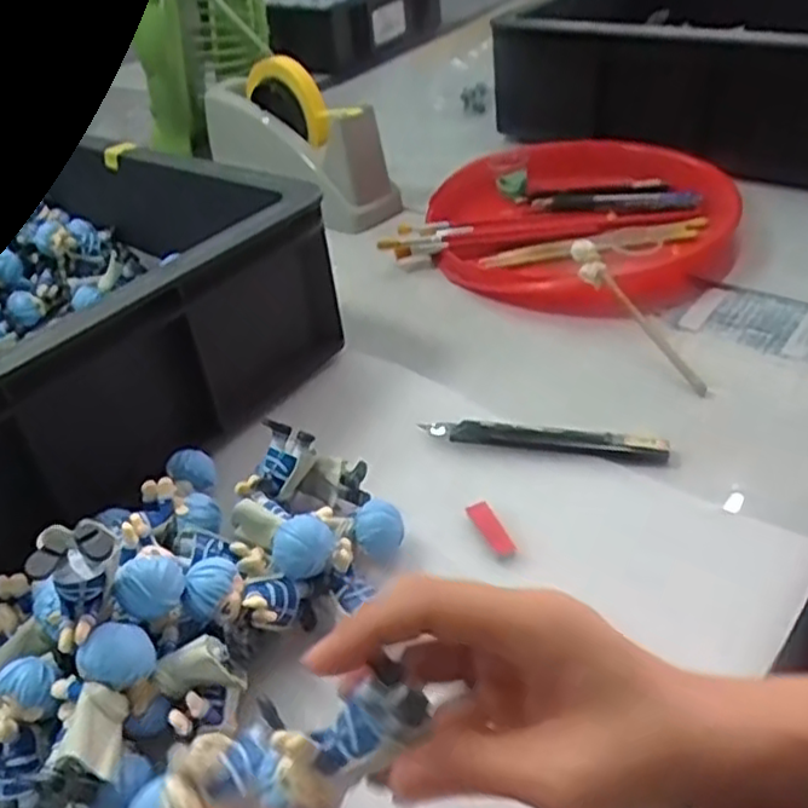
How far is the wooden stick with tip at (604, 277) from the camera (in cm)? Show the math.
Opposite edges: (582, 263), (707, 388)
True size across the view ≈ 11.7 cm
Apparent size = √((707 − 582)² + (388 − 263)²) = 177 px
Focal length ≈ 780 px
Distance from the camera = focal length × true size ÷ apparent size = 780 × 11.7 ÷ 177 = 51.6 cm
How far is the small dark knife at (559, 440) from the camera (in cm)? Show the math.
Opposite edges: (418, 424), (669, 452)
True size across the view ≈ 14.5 cm
Apparent size = √((669 − 418)² + (452 − 424)²) = 253 px
Distance from the camera = focal length × true size ÷ apparent size = 780 × 14.5 ÷ 253 = 44.7 cm
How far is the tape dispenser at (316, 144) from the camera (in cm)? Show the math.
Opposite edges: (206, 90), (402, 206)
True size across the view ≈ 21.8 cm
Apparent size = √((402 − 206)² + (206 − 90)²) = 228 px
Distance from the camera = focal length × true size ÷ apparent size = 780 × 21.8 ÷ 228 = 74.6 cm
